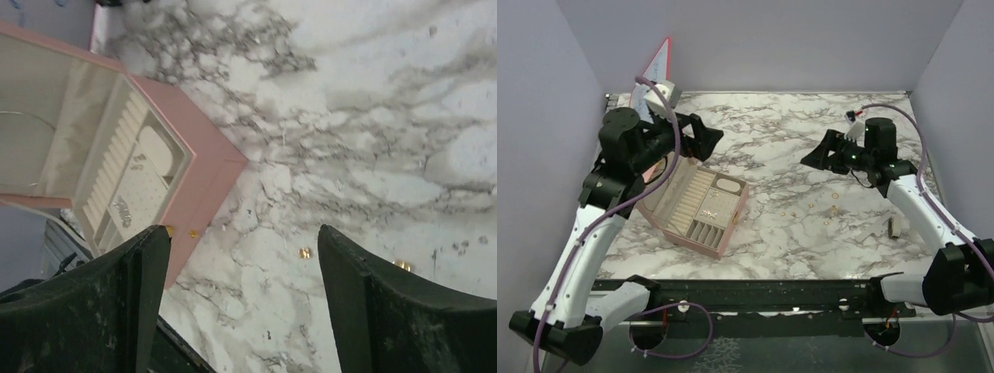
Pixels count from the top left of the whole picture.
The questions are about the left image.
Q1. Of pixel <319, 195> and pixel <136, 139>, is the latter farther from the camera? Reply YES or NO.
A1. YES

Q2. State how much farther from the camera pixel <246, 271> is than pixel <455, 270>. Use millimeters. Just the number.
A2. 139

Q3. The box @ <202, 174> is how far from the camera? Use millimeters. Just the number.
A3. 357

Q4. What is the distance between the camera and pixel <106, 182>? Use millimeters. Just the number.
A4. 468

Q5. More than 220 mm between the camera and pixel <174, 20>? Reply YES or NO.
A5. YES

